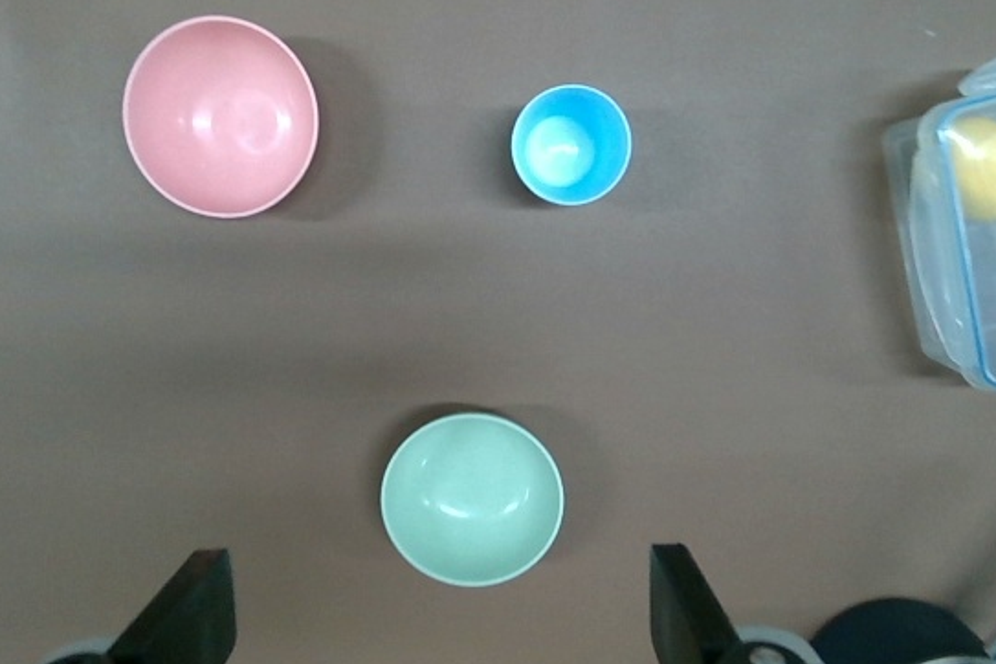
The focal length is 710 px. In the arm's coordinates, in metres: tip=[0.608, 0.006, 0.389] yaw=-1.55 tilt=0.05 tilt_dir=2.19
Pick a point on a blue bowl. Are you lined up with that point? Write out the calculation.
Blue bowl: at (569, 138)
Where the gripper would land: (490, 302)
Error right in the image: about 0.061 m
Error up in the image: about 0.123 m
Image right, in the arm's axes = (cos(yaw), sin(yaw)) = (cos(-1.55), sin(-1.55)) = (0.021, -1.000)
Image up, in the arm's axes = (-sin(yaw), cos(yaw)) = (1.000, 0.021)
Move = error right * image right + error up * image up = 0.061 * (0.021, -1.000) + 0.123 * (1.000, 0.021) = (0.124, -0.058) m
New position = tip + move = (0.608, 0.006) + (0.124, -0.058) = (0.732, -0.052) m
Distance to move = sqrt(0.124^2 + (-0.058)^2) = 0.137 m
Lined up (within 0.02 m)? 0.137 >= 0.02, so no
